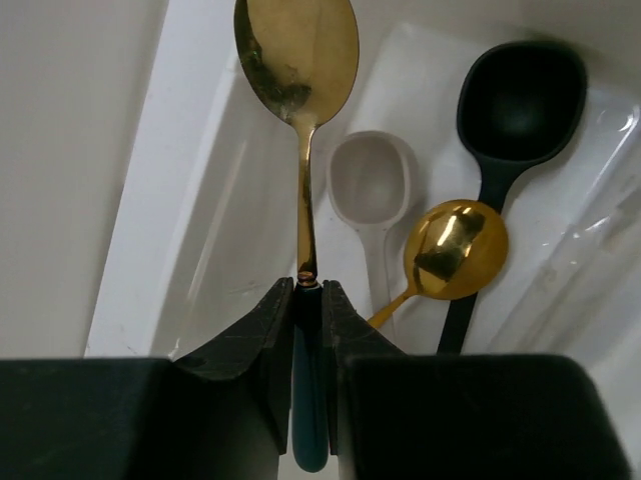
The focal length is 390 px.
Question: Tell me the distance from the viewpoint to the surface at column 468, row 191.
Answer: About 18.8 cm

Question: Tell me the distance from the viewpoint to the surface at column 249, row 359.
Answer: About 7.6 cm

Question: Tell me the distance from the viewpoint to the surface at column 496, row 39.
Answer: About 16.9 cm

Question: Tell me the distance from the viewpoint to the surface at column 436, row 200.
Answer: About 19.5 cm

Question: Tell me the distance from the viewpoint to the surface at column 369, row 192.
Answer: About 19.5 cm

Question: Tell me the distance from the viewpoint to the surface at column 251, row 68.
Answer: About 12.1 cm

